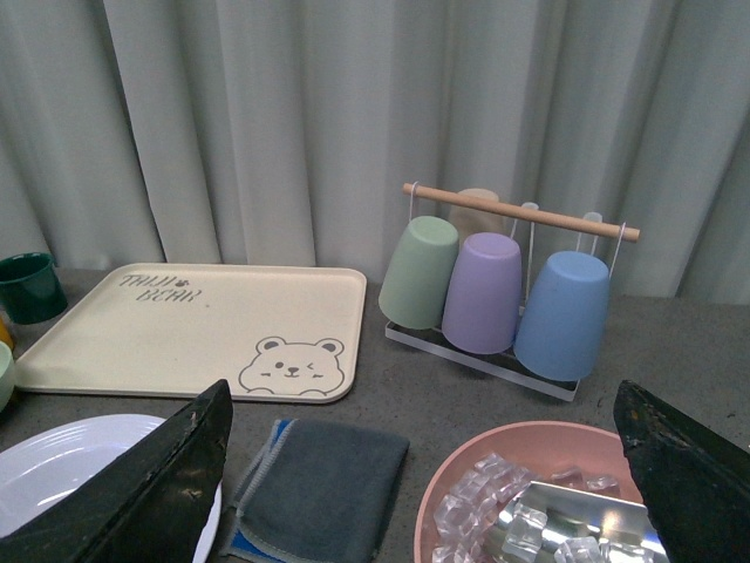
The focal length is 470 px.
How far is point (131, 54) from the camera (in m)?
0.526
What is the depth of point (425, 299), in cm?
48.9
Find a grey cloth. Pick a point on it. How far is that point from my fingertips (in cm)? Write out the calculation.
Where the fingertips would meet: at (412, 392), depth ≈ 10.0 cm
Grey cloth: at (313, 499), depth ≈ 37.2 cm
Ahead = object depth - fingertip depth = 37.2 - 10.0 = 27.2 cm
Right of the fingertips ≈ -5.8 cm
Down from the fingertips ≈ 14.7 cm
Straight-line distance = √(ahead² + right² + down²) = √(27.2² + (-5.8)² + 14.7²) = 31.5 cm
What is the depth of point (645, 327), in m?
0.607
